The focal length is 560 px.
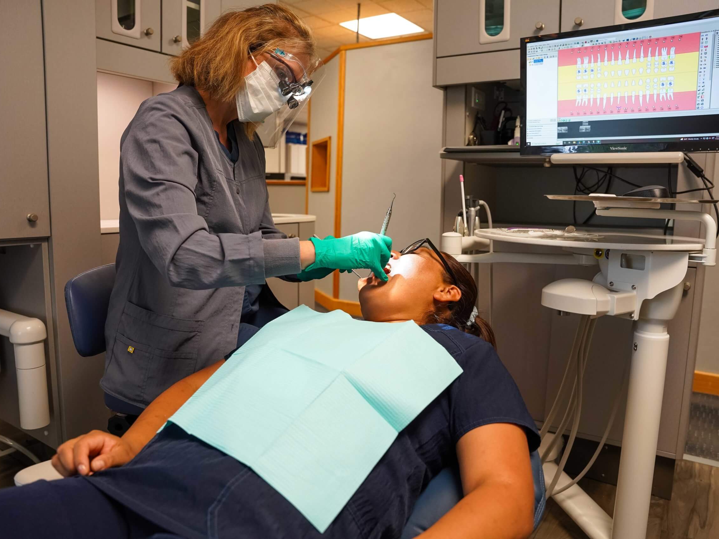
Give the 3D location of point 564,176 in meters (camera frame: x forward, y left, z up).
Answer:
(2.46, -0.91, 0.41)

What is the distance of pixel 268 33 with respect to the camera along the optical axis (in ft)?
4.44

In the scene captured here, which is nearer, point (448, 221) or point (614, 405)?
point (614, 405)

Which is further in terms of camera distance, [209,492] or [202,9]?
[202,9]

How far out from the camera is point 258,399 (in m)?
0.88

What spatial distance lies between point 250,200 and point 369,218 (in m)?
2.97

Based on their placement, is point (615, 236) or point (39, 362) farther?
point (39, 362)

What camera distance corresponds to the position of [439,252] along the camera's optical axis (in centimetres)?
135

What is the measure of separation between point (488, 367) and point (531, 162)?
1.35 metres

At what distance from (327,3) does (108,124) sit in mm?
3938

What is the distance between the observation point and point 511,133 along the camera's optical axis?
2.36 meters

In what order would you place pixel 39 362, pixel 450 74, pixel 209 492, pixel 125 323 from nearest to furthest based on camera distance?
pixel 209 492 → pixel 125 323 → pixel 39 362 → pixel 450 74

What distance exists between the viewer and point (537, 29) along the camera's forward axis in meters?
2.01

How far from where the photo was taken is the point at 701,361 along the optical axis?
3054 millimetres

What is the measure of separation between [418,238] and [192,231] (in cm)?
330

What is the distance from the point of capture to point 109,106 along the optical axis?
8.00ft

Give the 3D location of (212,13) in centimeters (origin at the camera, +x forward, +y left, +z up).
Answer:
(244, 64, 112)

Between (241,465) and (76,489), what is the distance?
9.7 inches

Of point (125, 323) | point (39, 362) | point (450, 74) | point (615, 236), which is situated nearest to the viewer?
point (125, 323)

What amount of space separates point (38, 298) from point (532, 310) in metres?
1.76

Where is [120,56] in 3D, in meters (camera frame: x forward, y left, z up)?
(2.12, 0.91, 0.81)

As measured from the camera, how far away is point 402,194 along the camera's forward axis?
13.8 ft

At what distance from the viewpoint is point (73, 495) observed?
2.67 ft
